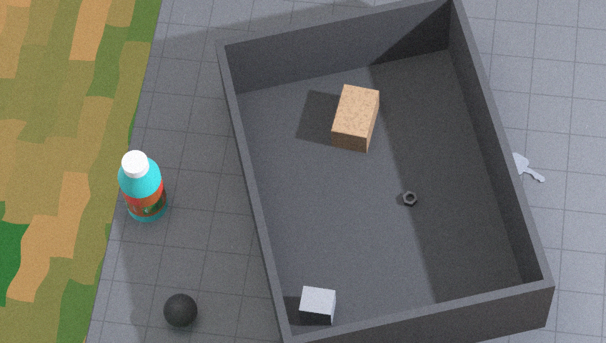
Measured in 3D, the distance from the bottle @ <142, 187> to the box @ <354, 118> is 0.9 feet.
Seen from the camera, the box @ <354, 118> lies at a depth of 6.0 feet.
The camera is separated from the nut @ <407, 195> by 5.9 feet.
